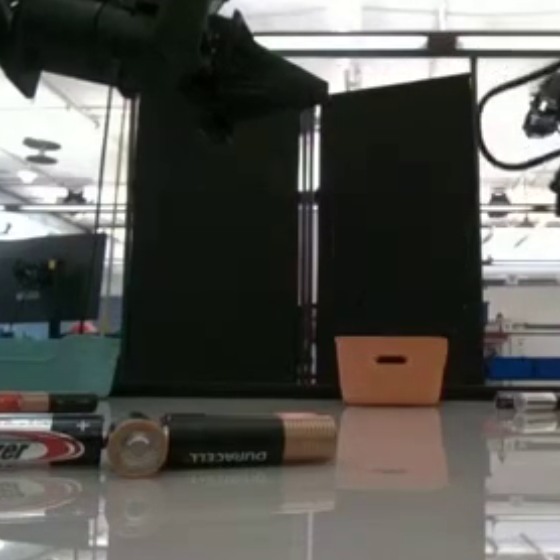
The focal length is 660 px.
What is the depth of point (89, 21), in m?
0.43
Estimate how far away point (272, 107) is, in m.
0.48
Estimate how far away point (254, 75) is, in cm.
45.2
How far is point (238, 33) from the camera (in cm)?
44.2
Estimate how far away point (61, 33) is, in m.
0.43
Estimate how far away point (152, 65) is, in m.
0.44
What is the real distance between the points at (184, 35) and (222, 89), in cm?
6.0
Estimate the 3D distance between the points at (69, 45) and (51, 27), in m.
0.01
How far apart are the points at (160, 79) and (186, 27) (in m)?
0.08
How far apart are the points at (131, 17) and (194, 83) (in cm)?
6.3
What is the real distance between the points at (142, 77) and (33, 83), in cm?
8.3
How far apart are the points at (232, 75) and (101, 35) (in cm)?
8.8
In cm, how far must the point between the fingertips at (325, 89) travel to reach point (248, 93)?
5.9
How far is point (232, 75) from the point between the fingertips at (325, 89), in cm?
6.8
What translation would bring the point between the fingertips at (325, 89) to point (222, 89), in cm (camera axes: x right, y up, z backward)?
-6.5, -1.4, 4.3
